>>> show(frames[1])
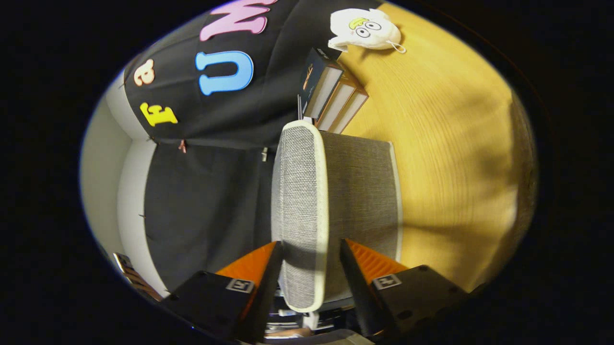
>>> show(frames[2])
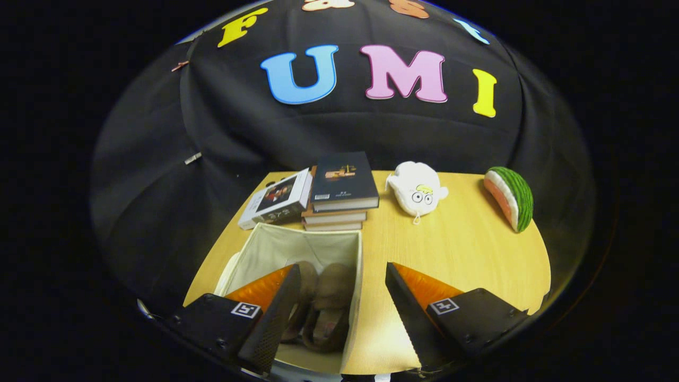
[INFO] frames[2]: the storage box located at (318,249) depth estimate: 12.3 inches
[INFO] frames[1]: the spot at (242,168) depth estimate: 40.8 inches
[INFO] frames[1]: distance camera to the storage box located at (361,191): 7.3 inches
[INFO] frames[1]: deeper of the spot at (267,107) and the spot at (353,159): The spot at (267,107)
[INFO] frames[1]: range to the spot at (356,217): 6.9 inches
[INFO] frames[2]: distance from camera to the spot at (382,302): 11.9 inches
